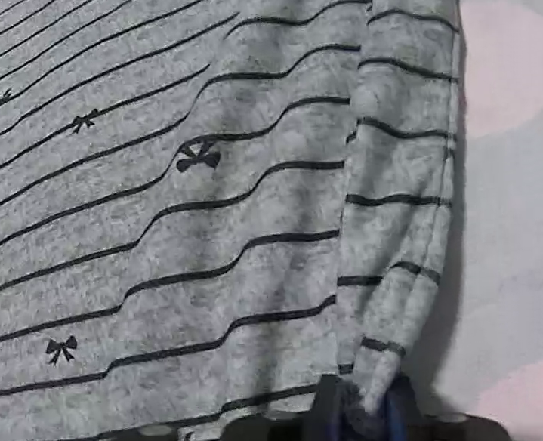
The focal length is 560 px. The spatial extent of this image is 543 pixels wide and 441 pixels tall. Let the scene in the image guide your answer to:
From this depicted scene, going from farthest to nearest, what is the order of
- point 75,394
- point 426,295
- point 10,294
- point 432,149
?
point 10,294
point 75,394
point 432,149
point 426,295

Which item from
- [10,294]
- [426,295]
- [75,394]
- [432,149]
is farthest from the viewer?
[10,294]

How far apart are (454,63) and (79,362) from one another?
193 mm

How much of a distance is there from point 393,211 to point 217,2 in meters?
0.157

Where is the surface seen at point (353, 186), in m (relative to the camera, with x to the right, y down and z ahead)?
(0.027, -0.011, 0.189)

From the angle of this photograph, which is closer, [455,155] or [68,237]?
[455,155]

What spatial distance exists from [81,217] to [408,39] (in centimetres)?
16.4

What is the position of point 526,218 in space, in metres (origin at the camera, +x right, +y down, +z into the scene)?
(0.083, -0.001, 0.173)

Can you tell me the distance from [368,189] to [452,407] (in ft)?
0.250

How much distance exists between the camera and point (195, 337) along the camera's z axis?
0.658 ft

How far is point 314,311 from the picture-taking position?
182 mm

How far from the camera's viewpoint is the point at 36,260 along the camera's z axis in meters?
0.261

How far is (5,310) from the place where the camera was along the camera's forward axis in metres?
0.261

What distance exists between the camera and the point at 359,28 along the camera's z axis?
21.9 centimetres

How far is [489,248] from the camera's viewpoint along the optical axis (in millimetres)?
174

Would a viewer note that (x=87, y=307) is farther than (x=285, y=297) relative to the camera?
Yes

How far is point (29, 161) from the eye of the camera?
0.972 ft

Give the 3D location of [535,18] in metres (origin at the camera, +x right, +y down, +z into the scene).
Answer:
(0.102, -0.083, 0.200)

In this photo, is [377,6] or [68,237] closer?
[377,6]

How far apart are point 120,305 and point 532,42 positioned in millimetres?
195

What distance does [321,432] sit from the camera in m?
0.096

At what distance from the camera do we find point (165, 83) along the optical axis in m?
0.268
